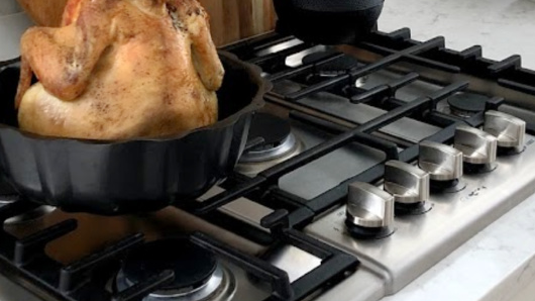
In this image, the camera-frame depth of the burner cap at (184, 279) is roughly 124cm.
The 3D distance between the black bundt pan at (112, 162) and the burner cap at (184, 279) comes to 12cm.
